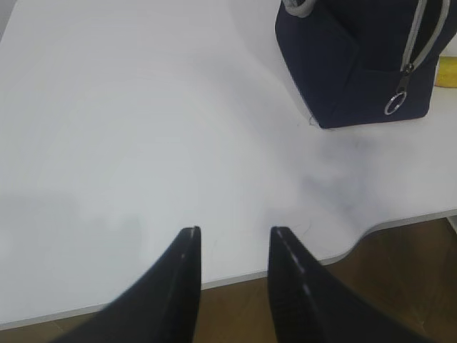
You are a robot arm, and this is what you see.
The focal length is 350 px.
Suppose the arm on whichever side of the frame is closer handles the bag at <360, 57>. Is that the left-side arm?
no
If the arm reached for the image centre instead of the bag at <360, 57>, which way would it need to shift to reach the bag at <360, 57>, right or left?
right
